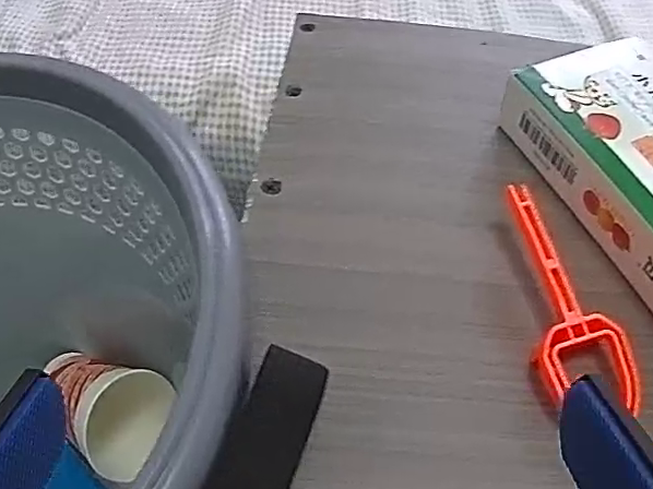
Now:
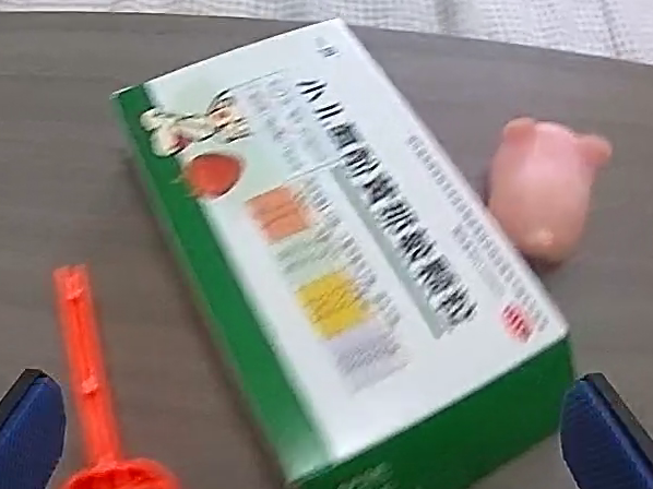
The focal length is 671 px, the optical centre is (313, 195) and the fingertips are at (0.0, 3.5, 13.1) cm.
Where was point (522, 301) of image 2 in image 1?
out of view
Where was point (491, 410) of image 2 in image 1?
out of view
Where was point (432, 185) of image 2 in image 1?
out of view
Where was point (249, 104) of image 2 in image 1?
[607, 85]
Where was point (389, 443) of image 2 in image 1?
out of view
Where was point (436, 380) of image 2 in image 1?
out of view
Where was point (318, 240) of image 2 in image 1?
out of view
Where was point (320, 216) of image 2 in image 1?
out of view
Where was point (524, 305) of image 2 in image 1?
out of view
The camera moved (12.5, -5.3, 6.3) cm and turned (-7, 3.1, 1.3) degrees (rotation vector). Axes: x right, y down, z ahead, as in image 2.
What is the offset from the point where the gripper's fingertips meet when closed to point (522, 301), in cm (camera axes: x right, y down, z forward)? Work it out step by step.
Same point in image 1: out of view, so can't triangulate
Depth by eye: about 16.2 cm
Right of the camera: about 5.3 cm
Down from the camera: about 2.7 cm
Offset = (right, down, depth) - fingertips = (5.3, 2.7, 16.2) - (0.0, 3.5, 13.1) = (5.3, -0.8, 3.1) cm
Between the fingers? no
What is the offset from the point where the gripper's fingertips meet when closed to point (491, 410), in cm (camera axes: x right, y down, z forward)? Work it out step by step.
Same point in image 1: out of view, so can't triangulate
Depth by eye: about 15.3 cm
Right of the camera: about 4.3 cm
Down from the camera: about 5.2 cm
Offset = (right, down, depth) - fingertips = (4.3, 5.2, 15.3) - (0.0, 3.5, 13.1) = (4.3, 1.7, 2.2) cm
Between the fingers? no
